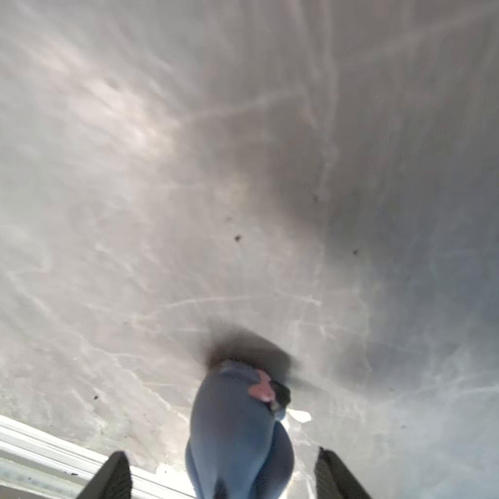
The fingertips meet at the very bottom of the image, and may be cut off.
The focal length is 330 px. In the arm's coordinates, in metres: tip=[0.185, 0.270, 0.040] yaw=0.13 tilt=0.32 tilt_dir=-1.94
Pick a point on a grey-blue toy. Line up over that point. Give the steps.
Grey-blue toy: pixel (233, 444)
Spot straight below the gripper: (226, 470)
Error right in the image: about 0.002 m
Error up in the image: about 0.013 m
Image right, in the arm's axes = (cos(yaw), sin(yaw)) = (cos(0.13), sin(0.13)) = (0.992, 0.130)
Image up, in the arm's axes = (-sin(yaw), cos(yaw)) = (-0.130, 0.992)
Move = error right * image right + error up * image up = 0.002 * (0.992, 0.130) + 0.013 * (-0.130, 0.992) = (0.000, 0.013) m
Goal = tip + move = (0.185, 0.270) + (0.000, 0.013) = (0.185, 0.283) m
Length of the move = sqrt(0.000^2 + 0.013^2) = 0.013 m
Already lined up (within 0.02 m)? 0.013 < 0.02, so yes
